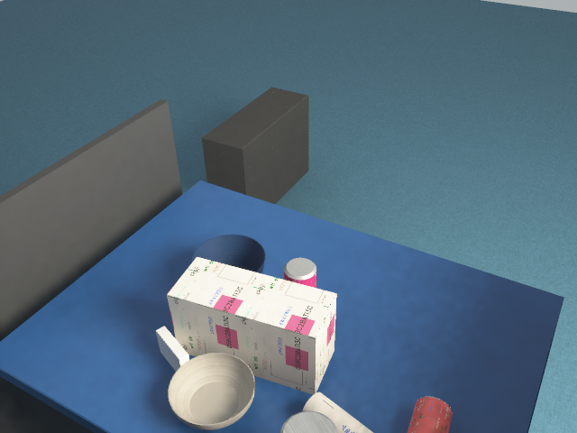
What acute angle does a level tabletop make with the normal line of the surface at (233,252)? 13°
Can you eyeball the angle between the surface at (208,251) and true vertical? 12°
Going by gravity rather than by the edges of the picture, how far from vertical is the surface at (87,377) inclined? 90°
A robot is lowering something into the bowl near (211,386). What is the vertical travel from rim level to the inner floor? 3.9 cm
